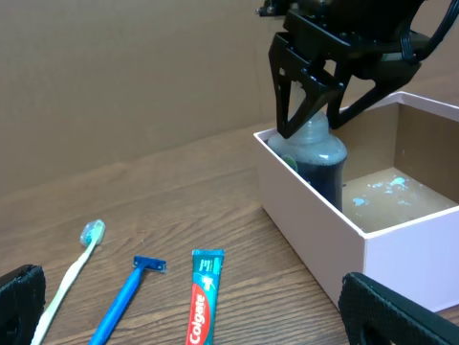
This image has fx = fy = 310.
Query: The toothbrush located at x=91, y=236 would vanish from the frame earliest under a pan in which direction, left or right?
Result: right
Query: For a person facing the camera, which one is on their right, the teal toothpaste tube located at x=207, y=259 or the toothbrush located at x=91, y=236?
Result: the toothbrush
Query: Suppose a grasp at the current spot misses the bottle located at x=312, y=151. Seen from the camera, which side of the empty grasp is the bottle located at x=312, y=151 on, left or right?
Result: right
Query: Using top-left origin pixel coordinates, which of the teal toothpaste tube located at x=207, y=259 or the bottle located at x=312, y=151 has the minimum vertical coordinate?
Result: the bottle
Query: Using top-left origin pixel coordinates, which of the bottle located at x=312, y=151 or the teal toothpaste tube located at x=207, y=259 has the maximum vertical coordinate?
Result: the teal toothpaste tube
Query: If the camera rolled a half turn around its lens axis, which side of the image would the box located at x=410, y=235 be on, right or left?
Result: left
